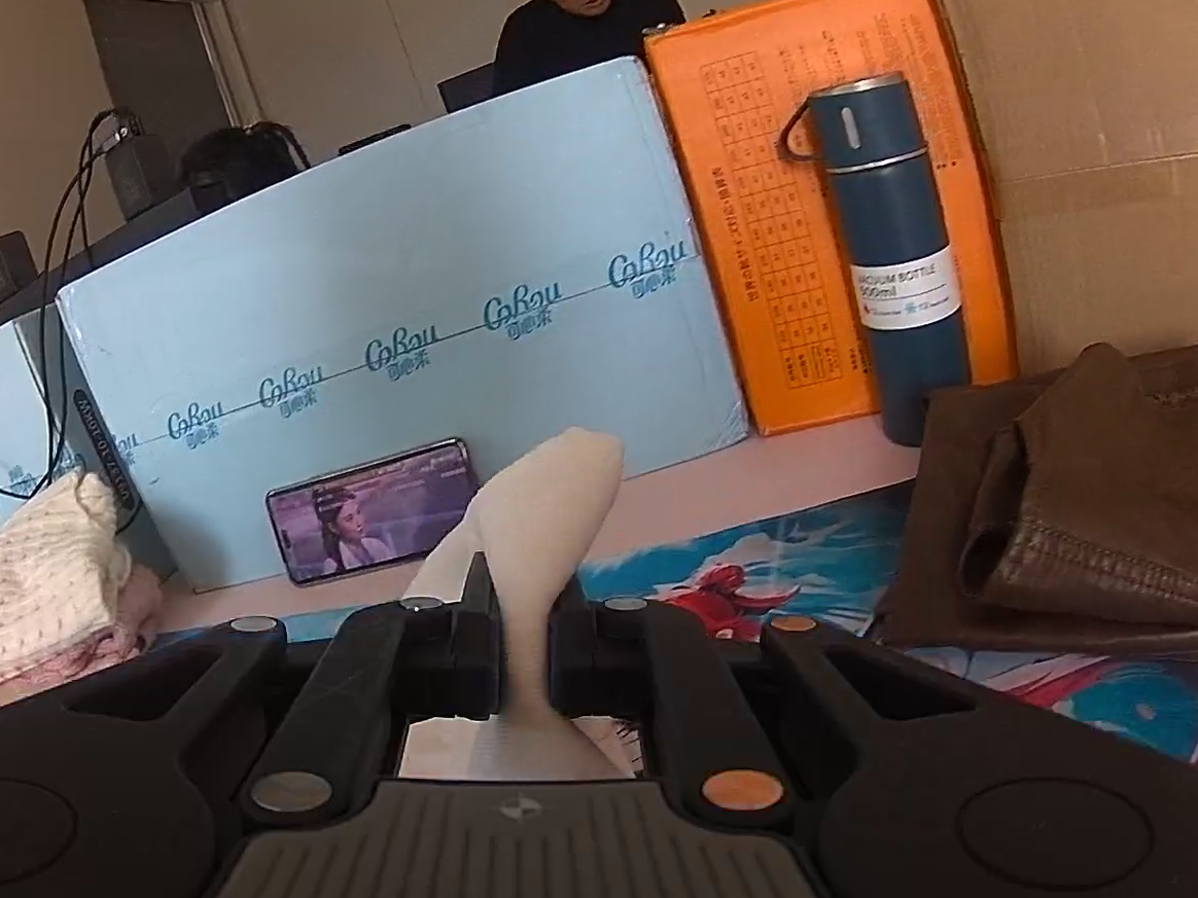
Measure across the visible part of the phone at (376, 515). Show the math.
Actual size ~ 7.4 cm
Edge pixels: (362, 466), (391, 563)
Size in pixels = sqrt((391 - 362)**2 + (563 - 466)**2) = 101 px
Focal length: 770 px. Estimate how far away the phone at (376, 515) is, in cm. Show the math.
Distance = focal length * actual size / size in pixels = 770 * 7.4 / 101 = 56.4 cm
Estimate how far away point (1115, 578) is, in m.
0.200
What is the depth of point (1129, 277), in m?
0.361
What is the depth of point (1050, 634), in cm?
22.6
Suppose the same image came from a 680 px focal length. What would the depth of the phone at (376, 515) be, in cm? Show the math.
Distance = focal length * actual size / size in pixels = 680 * 7.4 / 101 = 49.8 cm
